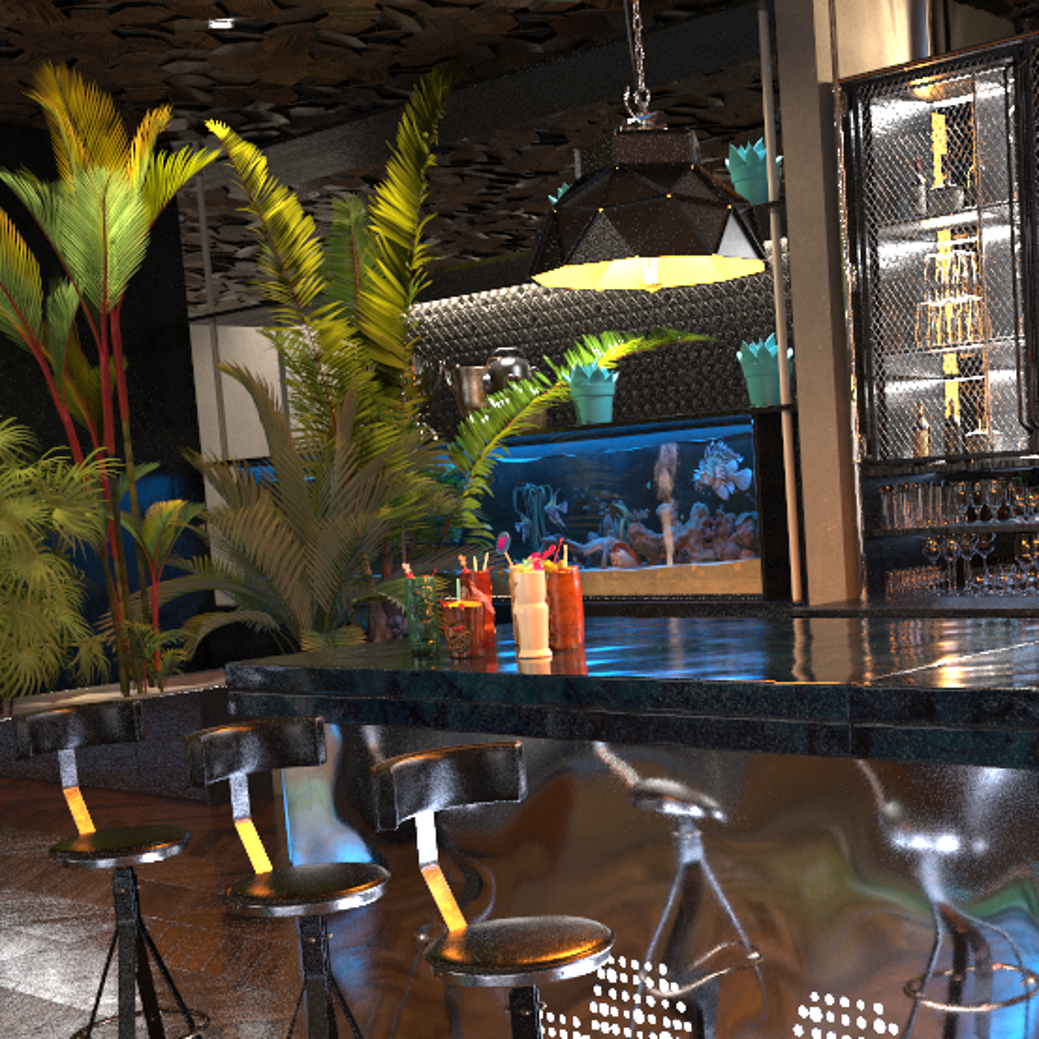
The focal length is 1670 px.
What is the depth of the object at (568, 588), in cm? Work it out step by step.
Endpoints: (561, 539), (567, 650)
Actual size ~ 28.6 cm
Apparent size = sqrt((567 - 561)**2 + (650 - 539)**2) = 111 px
Distance from the camera = focal length * actual size / apparent size = 1670 * 28.6 / 111 = 430.3 cm
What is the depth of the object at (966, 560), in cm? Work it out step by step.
Endpoints: (969, 532), (965, 588)
Actual size ~ 22.0 cm
Apparent size = sqrt((969 - 965)**2 + (588 - 532)**2) = 56 px
Distance from the camera = focal length * actual size / apparent size = 1670 * 22.0 / 56 = 656.1 cm
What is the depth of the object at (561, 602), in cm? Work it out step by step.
Endpoints: (561, 538), (568, 651)
Actual size ~ 28.1 cm
Apparent size = sqrt((568 - 561)**2 + (651 - 538)**2) = 113 px
Distance from the camera = focal length * actual size / apparent size = 1670 * 28.1 / 113 = 415.3 cm
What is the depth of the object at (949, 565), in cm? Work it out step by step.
Endpoints: (949, 534), (951, 588)
Actual size ~ 21.6 cm
Apparent size = sqrt((951 - 949)**2 + (588 - 534)**2) = 54 px
Distance from the camera = focal length * actual size / apparent size = 1670 * 21.6 / 54 = 668.0 cm
